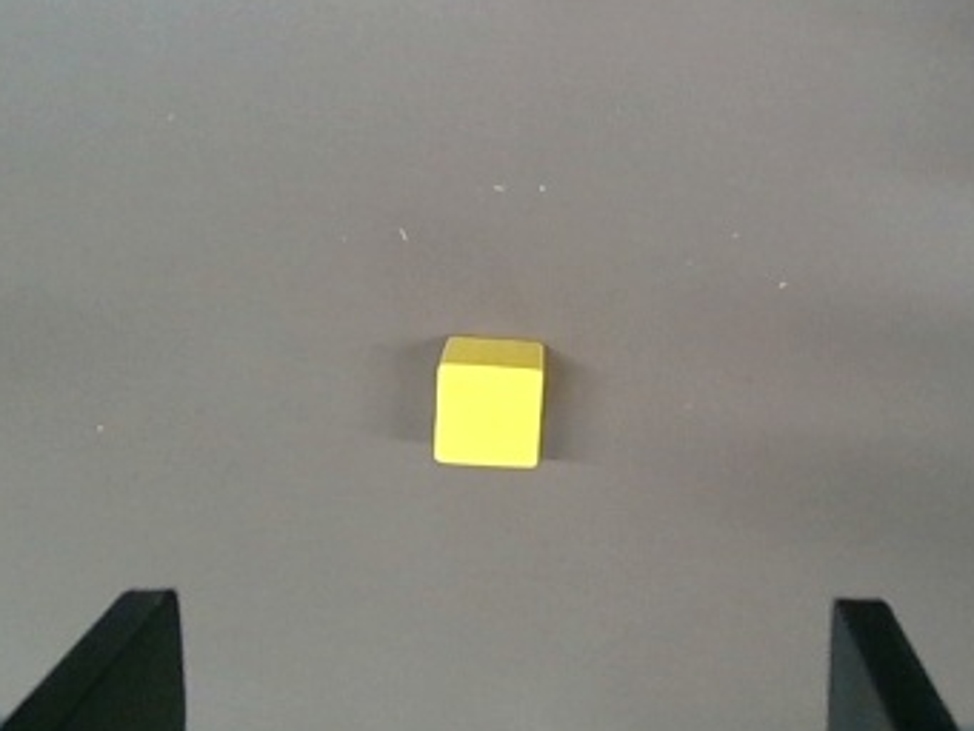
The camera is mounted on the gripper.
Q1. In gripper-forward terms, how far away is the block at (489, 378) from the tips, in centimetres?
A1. About 35.6 centimetres.

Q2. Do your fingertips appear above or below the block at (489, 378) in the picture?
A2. Below.

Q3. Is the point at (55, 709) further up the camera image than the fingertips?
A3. No.

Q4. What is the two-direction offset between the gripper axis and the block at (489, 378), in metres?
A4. 0.033 metres to the left, 0.055 metres down.

